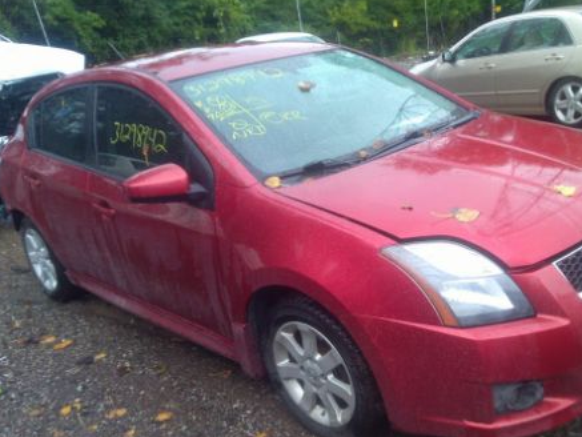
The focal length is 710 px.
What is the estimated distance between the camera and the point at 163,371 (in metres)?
3.99

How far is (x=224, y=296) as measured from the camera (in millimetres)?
3271

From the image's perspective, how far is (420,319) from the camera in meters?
2.47

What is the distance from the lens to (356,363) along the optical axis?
2735 millimetres

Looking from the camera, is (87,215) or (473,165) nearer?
(473,165)

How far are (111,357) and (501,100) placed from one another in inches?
259

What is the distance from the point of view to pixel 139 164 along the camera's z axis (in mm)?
3668

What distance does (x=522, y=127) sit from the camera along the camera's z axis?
377 centimetres

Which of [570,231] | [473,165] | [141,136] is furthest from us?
[141,136]

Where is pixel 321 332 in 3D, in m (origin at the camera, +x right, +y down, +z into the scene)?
(0.12, 0.46, 2.83)

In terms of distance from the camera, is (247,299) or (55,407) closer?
(247,299)

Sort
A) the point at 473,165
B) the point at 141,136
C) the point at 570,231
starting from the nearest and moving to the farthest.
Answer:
1. the point at 570,231
2. the point at 473,165
3. the point at 141,136

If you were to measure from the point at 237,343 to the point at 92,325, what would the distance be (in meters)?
1.82

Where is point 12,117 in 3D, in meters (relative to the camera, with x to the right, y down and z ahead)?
(-2.83, -1.02, 7.48)

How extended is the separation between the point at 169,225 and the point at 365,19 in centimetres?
2546

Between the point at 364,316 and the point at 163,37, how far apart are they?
18107 mm

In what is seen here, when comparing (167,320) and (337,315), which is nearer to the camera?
(337,315)

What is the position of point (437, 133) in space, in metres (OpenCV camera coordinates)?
(0.75, -0.43, 3.61)

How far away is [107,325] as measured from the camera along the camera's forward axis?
474 cm

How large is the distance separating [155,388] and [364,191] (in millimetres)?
1709

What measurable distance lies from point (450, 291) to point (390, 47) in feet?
89.2

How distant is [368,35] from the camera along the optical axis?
28.2m

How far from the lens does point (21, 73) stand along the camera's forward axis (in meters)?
7.20
